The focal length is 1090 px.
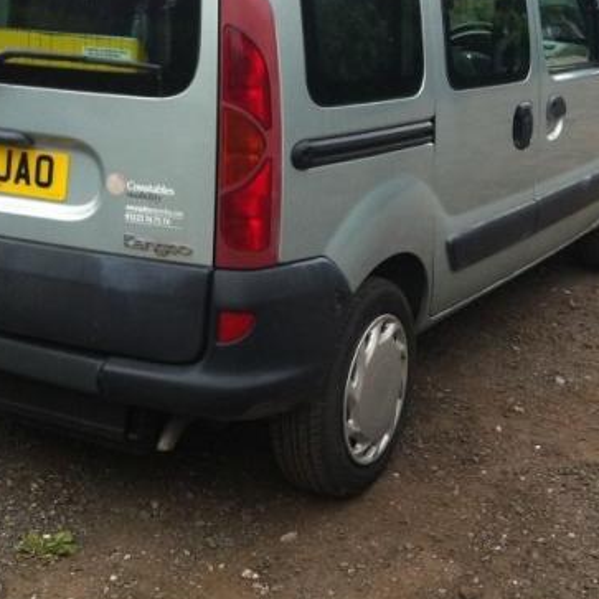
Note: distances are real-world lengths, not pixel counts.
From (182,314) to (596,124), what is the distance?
8.73ft

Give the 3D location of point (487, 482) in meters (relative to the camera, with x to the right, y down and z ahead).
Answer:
(0.58, 0.56, 3.47)

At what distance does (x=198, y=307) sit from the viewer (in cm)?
264

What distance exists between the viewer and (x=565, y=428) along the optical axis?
12.7 feet

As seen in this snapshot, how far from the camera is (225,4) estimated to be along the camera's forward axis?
251cm

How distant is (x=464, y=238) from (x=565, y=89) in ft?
3.34

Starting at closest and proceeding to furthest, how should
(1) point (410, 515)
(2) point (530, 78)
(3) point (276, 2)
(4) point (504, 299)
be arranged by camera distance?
(3) point (276, 2) < (1) point (410, 515) < (2) point (530, 78) < (4) point (504, 299)

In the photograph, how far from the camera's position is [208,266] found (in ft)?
8.61

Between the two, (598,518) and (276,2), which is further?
(598,518)

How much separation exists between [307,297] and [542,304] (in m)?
2.52

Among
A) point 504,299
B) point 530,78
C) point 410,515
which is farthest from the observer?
point 504,299

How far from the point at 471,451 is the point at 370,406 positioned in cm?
58

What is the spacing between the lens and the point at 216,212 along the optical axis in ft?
8.49

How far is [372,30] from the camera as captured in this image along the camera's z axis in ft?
9.65

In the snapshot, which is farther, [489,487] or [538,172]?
[538,172]

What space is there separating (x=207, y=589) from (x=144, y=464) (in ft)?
2.12

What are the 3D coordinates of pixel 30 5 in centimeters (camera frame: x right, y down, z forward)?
(-69, -74, 271)

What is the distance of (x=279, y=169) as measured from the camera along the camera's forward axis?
2620mm

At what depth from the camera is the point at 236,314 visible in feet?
8.69

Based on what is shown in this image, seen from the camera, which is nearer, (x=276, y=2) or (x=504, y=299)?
(x=276, y=2)

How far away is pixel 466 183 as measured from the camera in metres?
3.55

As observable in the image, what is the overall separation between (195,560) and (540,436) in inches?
54.1

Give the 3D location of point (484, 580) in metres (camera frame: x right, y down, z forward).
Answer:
(0.48, 0.73, 2.97)
